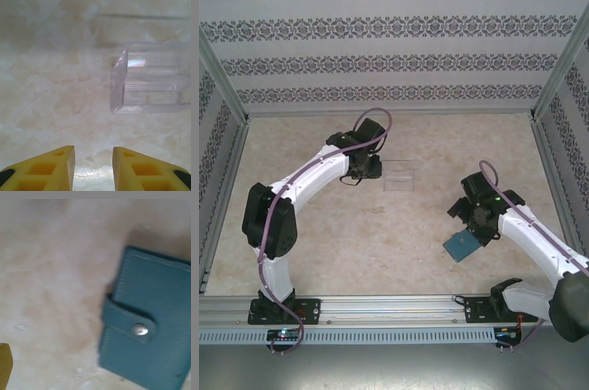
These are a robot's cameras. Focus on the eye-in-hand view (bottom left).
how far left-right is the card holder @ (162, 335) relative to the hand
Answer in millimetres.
For the fingers to line up with the card holder @ (162, 335), the hand should shift 41 mm to the right.

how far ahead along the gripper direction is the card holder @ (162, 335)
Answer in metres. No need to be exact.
Measured along the approach axis, the fingertips are short of the card holder @ (162, 335) by 0.05 m.

